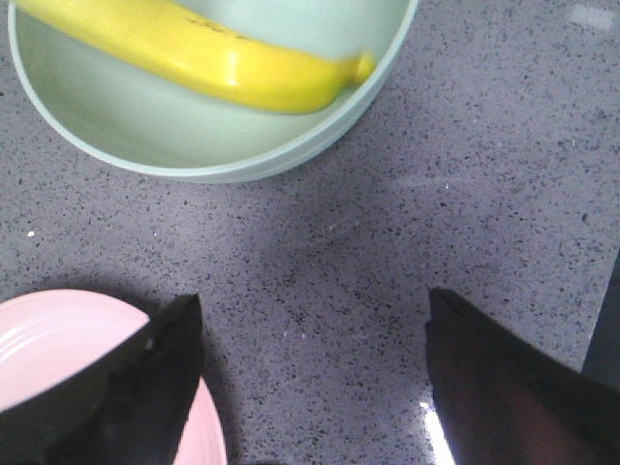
Camera distance of the plate at (58, 339)?
A) 49.8 cm B) 27.9 cm C) 15.7 cm
B)
Out of the bowl at (195, 145) and the surface at (134, 343), which one is the farther away?
A) the surface at (134, 343) B) the bowl at (195, 145)
B)
From the camera, how far is the surface at (549, 76)?
A) 58.8 cm B) 27.8 cm C) 124.1 cm D) 262.1 cm
B)
What depth would a depth sensor at the camera report for the surface at (382, 120)?
A) 15.2 cm B) 28.7 cm
B)
What's the depth of the surface at (434, 439) in this frame?
A) 24.5 cm B) 53.9 cm C) 11.2 cm
A)
